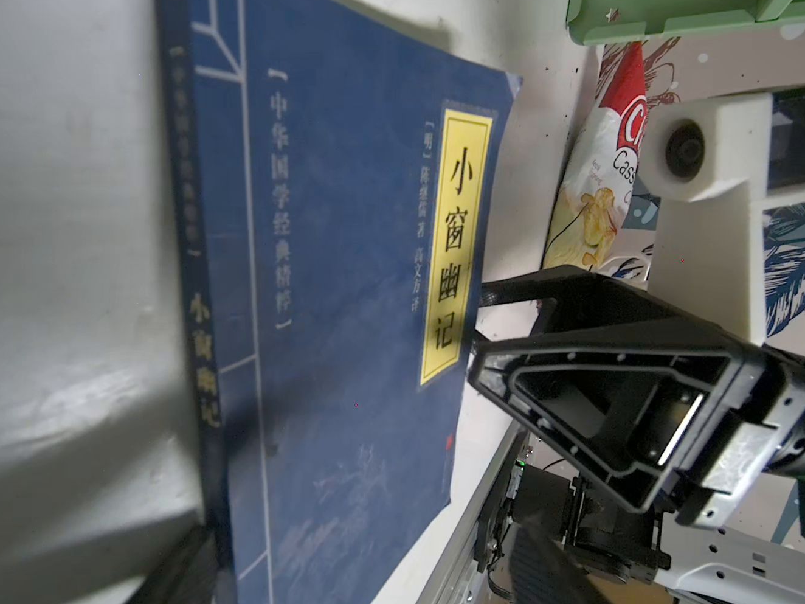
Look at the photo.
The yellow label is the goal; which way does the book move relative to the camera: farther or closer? farther
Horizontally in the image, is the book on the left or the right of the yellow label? left
